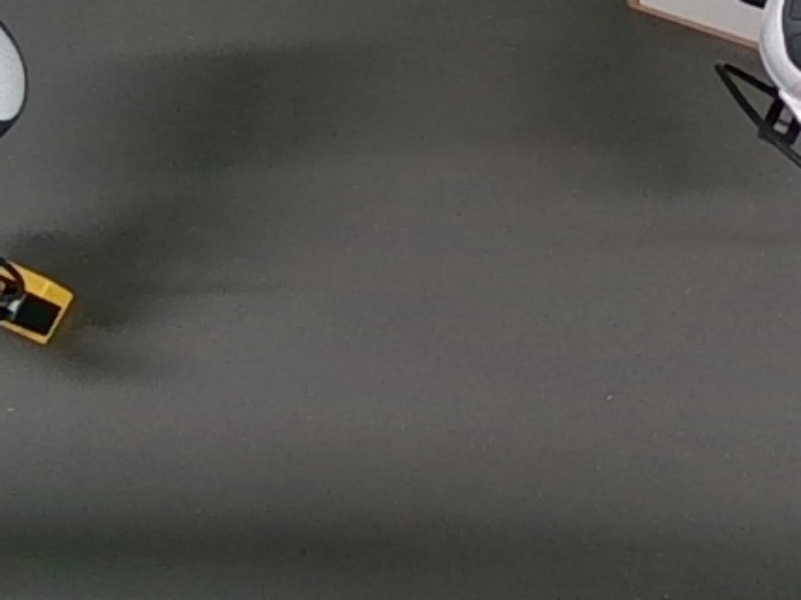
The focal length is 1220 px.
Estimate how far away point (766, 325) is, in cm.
104.5
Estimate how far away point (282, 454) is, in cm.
102.8
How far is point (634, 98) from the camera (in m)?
1.125
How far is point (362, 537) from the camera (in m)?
1.002
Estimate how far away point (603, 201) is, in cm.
109.3
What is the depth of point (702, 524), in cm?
99.4
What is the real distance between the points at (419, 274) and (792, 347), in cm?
32.9
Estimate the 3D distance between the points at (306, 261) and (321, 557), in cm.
25.1
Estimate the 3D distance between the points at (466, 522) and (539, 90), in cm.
38.9
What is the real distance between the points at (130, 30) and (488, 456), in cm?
53.1
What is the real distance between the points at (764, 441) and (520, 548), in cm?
21.9
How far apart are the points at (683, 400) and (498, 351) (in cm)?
16.3
